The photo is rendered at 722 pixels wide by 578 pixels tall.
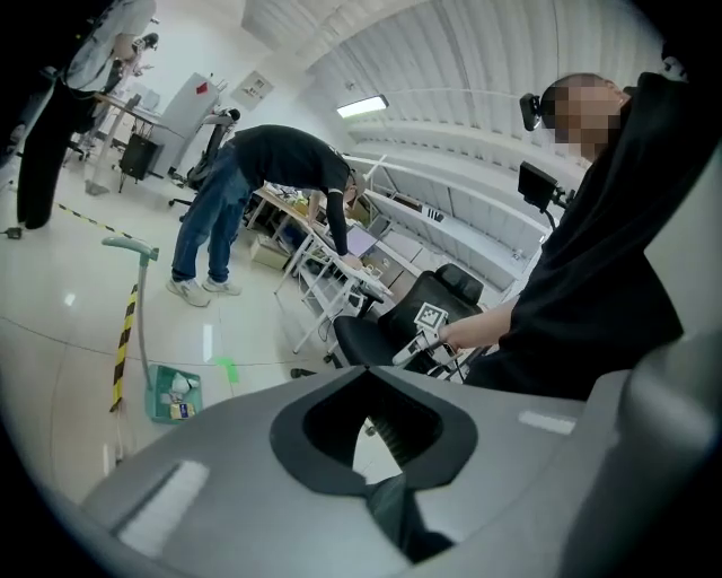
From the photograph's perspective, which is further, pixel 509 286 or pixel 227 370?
pixel 509 286

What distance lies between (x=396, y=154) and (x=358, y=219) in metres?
1.651

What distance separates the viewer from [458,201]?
1.475m

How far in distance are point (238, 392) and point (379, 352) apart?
2.447ft

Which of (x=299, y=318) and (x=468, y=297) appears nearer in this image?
(x=468, y=297)

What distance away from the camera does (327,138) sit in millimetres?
2763

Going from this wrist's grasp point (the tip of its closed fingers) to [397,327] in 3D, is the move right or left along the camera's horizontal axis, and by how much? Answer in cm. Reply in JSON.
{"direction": "right", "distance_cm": 23.0}

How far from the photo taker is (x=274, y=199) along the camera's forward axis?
1.456 m

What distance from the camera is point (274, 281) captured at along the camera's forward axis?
5.671 feet

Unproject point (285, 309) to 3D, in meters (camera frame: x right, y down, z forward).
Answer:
(-0.706, 0.216, 1.477)

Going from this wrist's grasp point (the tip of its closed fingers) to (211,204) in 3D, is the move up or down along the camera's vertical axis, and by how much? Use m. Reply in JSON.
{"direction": "up", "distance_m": 0.424}

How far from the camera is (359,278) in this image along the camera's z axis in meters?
1.015

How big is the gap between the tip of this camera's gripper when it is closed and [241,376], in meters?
0.971

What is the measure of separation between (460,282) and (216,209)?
1458mm

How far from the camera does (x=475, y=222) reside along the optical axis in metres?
1.554

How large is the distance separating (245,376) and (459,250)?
1835 millimetres

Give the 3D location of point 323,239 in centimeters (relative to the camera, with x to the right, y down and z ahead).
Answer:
(-28.0, -33.0, 116.3)

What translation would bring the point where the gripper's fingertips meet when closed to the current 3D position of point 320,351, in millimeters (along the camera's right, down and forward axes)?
(-357, 491, 1235)

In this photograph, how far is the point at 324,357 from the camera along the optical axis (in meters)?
1.306

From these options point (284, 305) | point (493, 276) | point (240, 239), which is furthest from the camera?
point (240, 239)

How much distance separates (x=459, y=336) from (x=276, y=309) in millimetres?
1419

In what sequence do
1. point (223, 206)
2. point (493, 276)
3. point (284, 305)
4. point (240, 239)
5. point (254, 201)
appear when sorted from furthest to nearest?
point (254, 201)
point (240, 239)
point (284, 305)
point (493, 276)
point (223, 206)

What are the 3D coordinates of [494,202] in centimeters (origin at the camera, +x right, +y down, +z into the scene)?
(103.5, -65.9, 106.2)

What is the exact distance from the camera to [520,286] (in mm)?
871

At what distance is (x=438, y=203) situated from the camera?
71.27 inches

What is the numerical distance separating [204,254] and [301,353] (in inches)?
48.71

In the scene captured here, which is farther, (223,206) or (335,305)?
(335,305)
